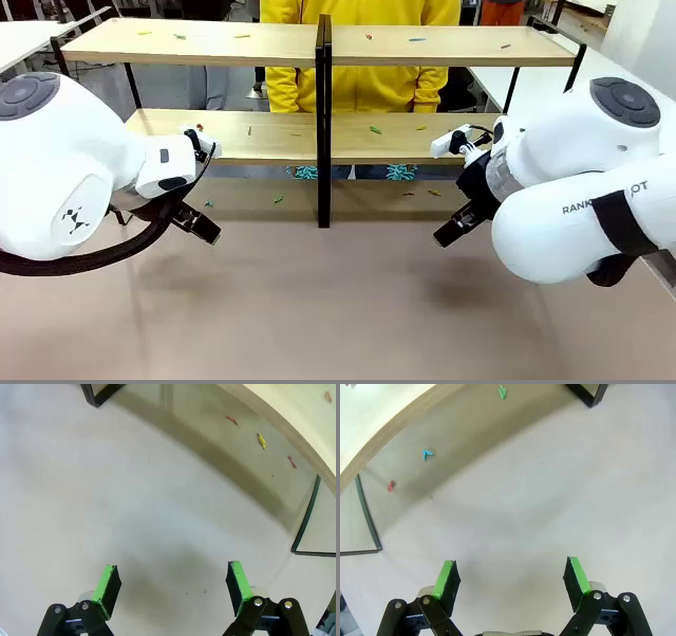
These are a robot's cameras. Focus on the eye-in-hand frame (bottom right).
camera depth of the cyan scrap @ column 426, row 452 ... 0.26 meters
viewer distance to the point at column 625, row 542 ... 0.22 meters
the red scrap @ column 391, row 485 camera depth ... 0.27 meters
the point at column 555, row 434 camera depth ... 0.24 meters
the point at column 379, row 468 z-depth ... 0.27 meters
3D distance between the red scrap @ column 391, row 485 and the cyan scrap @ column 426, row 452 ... 0.08 meters
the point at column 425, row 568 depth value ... 0.25 meters
